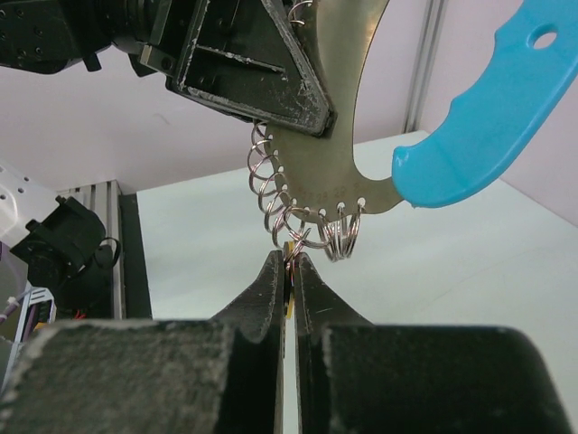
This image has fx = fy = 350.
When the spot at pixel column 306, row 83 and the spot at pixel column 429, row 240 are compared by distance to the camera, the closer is the spot at pixel column 306, row 83.
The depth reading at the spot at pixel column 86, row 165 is 683 millimeters.
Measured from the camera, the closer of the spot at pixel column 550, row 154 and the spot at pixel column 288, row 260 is the spot at pixel column 288, row 260.
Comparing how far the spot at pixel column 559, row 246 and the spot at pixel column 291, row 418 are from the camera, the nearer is the spot at pixel column 291, row 418.
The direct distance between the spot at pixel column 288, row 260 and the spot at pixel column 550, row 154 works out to 681 millimeters.
